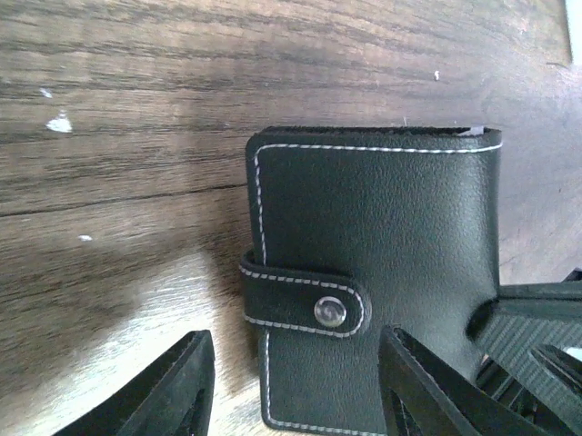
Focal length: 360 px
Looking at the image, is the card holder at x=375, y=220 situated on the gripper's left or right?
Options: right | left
right
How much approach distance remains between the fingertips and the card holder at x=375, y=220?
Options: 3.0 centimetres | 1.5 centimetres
1.5 centimetres
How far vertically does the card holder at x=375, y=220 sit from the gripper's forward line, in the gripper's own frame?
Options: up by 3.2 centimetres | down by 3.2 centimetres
up by 3.2 centimetres
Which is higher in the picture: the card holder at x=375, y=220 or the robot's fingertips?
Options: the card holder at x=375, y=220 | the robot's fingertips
the card holder at x=375, y=220
